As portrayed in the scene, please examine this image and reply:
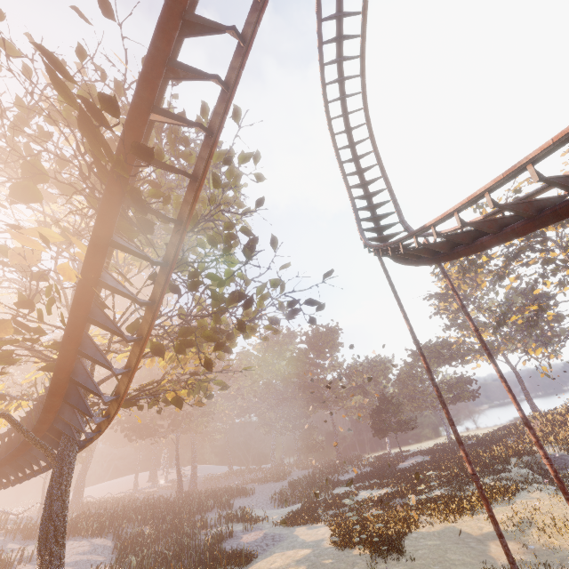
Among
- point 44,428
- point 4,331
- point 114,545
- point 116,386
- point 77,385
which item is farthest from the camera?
point 114,545

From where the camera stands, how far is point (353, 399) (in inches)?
2429

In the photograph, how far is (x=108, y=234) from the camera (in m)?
5.66

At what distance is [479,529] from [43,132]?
24.0m

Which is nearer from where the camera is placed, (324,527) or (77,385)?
(77,385)

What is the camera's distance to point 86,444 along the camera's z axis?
29.3 feet

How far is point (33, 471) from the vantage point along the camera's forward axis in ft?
36.6

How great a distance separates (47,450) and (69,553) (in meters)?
21.0

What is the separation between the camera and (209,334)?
8602mm

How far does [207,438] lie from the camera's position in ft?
256

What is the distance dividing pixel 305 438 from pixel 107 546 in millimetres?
43812

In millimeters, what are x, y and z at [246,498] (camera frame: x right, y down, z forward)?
(-5292, 29945, 39844)

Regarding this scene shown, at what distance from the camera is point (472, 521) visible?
15.7 metres

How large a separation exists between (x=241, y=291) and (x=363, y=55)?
45.5 feet

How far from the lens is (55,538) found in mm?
7148

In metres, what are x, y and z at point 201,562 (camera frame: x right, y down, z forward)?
(-5.13, 17.14, 17.55)

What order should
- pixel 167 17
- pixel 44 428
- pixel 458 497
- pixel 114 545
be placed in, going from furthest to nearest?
pixel 114 545
pixel 458 497
pixel 44 428
pixel 167 17

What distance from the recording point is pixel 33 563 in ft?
59.1

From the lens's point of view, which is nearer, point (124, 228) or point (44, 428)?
point (124, 228)

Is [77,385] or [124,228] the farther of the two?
[77,385]

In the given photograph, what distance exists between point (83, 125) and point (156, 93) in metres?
1.52

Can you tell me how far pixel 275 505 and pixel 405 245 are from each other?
35866 millimetres

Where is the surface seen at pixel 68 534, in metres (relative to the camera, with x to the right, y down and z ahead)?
(-18.65, 21.57, 24.52)
